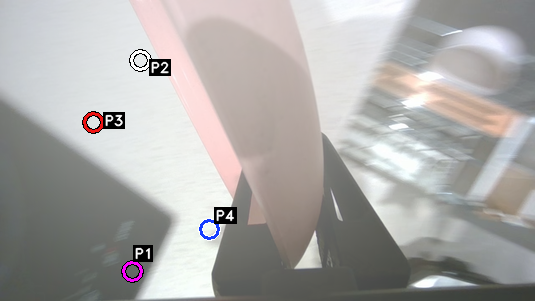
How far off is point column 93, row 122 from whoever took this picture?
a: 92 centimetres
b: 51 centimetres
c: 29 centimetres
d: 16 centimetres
c: 29 centimetres
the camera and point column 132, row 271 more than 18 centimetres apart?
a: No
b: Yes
b: Yes
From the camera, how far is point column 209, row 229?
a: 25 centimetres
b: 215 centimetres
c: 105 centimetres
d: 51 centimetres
a: 25 centimetres
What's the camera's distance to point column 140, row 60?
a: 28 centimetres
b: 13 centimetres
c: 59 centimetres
a: 28 centimetres
